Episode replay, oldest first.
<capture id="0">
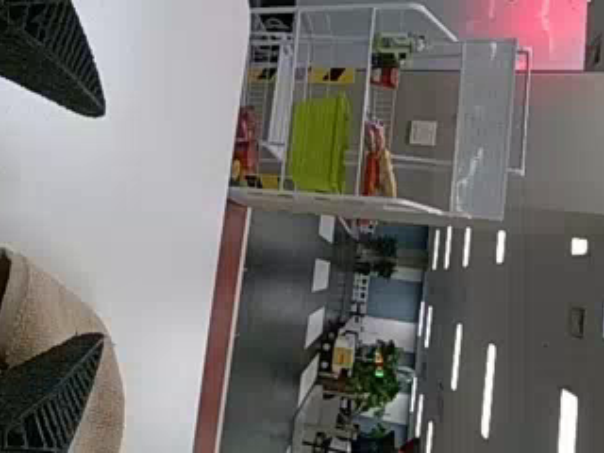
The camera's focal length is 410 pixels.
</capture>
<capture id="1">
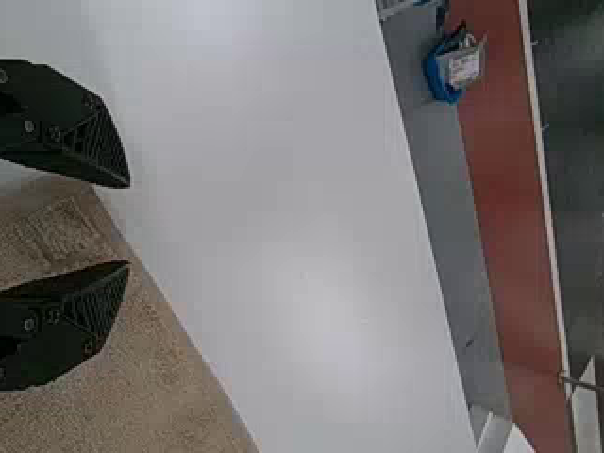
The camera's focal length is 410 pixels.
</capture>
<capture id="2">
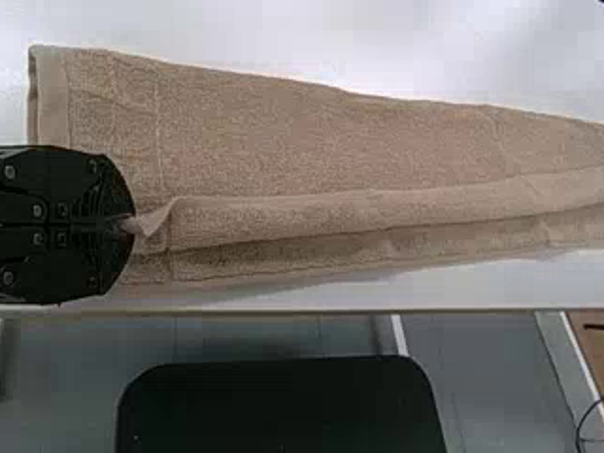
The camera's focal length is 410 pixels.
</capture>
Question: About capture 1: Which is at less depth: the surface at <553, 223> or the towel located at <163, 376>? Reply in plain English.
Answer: Of the surface at <553, 223> and the towel located at <163, 376>, the shallower in depth is the towel located at <163, 376>.

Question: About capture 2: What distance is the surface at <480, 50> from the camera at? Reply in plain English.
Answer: In camera coordinates, the surface at <480, 50> has a depth of 0.52 m.

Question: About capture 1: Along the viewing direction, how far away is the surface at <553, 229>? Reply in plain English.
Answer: The surface at <553, 229> sits 2.88 m from the camera.

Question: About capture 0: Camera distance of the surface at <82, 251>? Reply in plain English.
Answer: The surface at <82, 251> appears at a camera distance of 0.30 m.

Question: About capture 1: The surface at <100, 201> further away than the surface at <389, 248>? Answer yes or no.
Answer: no

